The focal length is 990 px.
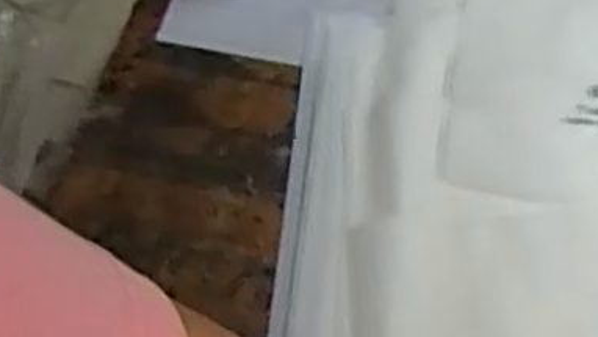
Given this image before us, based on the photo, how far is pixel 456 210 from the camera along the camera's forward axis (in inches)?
21.59

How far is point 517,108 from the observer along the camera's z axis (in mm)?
568

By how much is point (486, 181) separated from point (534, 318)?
3.24 inches

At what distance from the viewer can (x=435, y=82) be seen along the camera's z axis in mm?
577

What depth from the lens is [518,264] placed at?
53.4cm

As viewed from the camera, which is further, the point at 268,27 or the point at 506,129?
the point at 268,27

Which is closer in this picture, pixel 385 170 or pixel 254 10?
pixel 385 170

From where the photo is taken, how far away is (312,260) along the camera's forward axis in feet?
1.75

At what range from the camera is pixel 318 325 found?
519mm

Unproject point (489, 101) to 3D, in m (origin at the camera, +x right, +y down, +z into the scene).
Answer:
(0.111, -0.039, 0.572)

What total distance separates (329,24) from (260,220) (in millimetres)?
140

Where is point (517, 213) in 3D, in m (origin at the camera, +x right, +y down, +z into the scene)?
(0.122, 0.025, 0.547)

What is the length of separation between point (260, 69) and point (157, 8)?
0.08 meters

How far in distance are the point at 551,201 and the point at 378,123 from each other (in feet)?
0.36

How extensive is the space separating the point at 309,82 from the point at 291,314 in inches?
5.85

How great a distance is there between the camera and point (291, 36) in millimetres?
619

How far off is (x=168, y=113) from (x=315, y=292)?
14.8 centimetres

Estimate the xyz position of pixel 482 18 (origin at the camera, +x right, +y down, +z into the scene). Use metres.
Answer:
(0.113, -0.092, 0.601)

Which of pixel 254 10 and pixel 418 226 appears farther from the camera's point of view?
pixel 254 10

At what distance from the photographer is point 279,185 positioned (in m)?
0.57

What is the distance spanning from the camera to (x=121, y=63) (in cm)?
61.8
